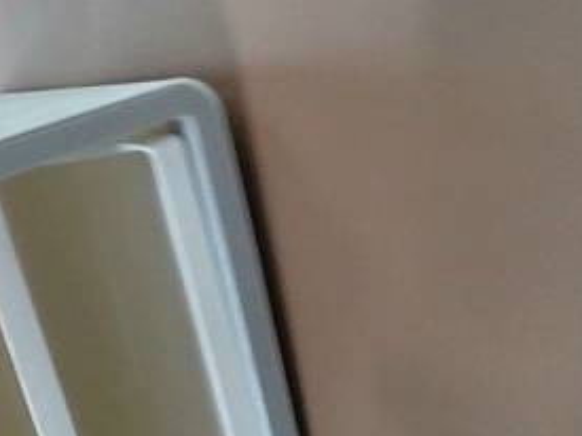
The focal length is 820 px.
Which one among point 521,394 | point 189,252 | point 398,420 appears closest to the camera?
point 521,394

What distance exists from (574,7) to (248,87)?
0.429 feet

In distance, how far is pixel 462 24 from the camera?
19.4 cm

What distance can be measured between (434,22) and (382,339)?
10.4cm

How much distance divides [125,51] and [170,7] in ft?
0.18

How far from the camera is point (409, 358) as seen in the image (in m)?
0.25

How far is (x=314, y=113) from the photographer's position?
0.25 metres

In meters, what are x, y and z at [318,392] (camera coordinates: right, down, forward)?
(0.009, 0.065, 0.308)

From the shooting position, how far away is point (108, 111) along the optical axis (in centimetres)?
26.1

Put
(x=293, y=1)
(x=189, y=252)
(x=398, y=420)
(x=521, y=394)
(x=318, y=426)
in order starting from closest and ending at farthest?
(x=521, y=394), (x=293, y=1), (x=398, y=420), (x=189, y=252), (x=318, y=426)

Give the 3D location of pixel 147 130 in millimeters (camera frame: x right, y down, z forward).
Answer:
(-50, -30, 278)

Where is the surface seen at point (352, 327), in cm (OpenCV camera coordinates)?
(1.9, 3.6, 27.3)

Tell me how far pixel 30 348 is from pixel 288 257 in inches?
3.75

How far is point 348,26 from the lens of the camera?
22.8cm

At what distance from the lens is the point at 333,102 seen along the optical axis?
244 millimetres

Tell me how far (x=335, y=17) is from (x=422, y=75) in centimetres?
3.5

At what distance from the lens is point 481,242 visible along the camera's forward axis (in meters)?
0.21

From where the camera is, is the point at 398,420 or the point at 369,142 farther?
the point at 398,420

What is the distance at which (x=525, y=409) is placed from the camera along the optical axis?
21.7cm

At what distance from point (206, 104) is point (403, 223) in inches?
3.37

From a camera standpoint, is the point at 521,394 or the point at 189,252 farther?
the point at 189,252

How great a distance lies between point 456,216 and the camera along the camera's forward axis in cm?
21.6
